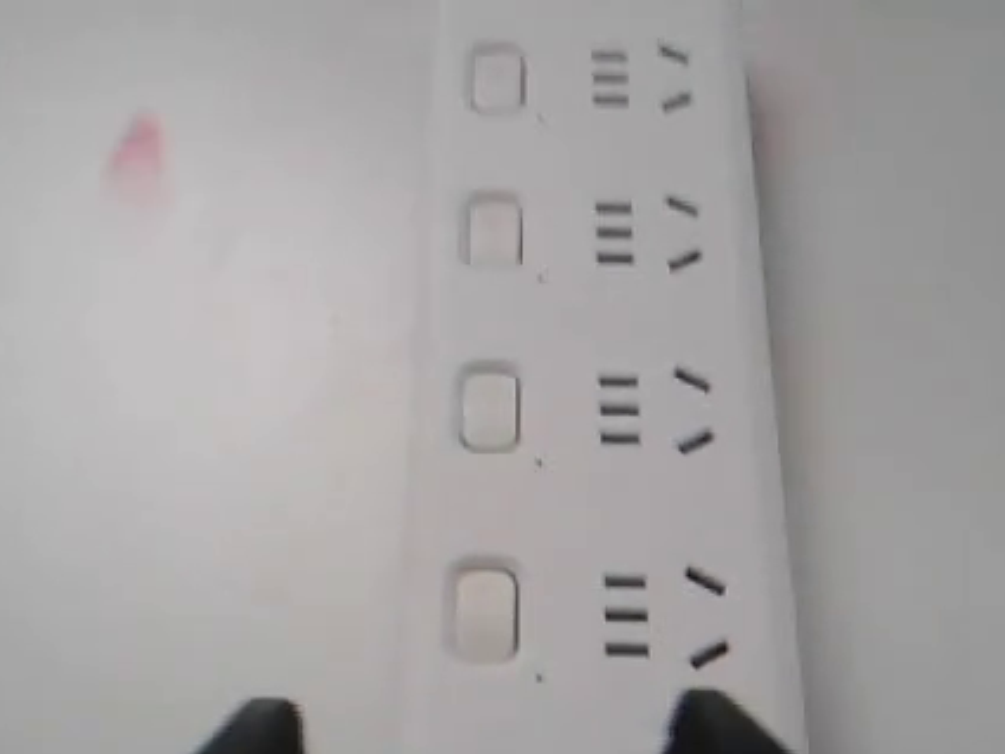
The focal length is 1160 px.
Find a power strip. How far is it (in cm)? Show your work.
Pixel: (601, 542)
Edges: (409, 535), (785, 552)
Apparent span = sqrt((785 - 409)^2 + (552 - 535)^2) = 376 px
Real span: about 6.5 cm
Distance = focal length * real span / apparent span = 1160 * 6.5 / 376 = 20.1 cm
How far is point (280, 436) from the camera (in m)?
0.249
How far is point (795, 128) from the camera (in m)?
0.278
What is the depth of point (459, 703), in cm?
19.2
